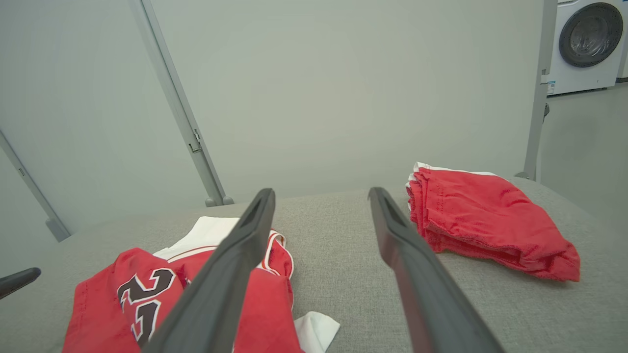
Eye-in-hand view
Question: What depth would a depth sensor at the camera report for the garment at (122, 294)? Give it in cm.
Answer: 23.6 cm

Question: how far is it the garment at (122, 294) to the surface at (341, 260)
Give it in cm.
Answer: 23.2 cm

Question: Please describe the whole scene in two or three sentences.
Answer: Two dark gripper fingers reach over a grey surface with red and white fabric items on it, one of them showing black and white numbers. Pale panels with grey metal posts stand behind the surface. A white front-loading machine with a round dark door is partly visible in the background at the top right.

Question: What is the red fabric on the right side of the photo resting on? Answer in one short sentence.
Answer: It is resting on the grey surface.

Question: From the camera, how far is the surface at (289, 98)? Give it in cm.
Answer: 68.1 cm

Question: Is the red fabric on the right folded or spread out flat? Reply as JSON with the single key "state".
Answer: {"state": "folded"}

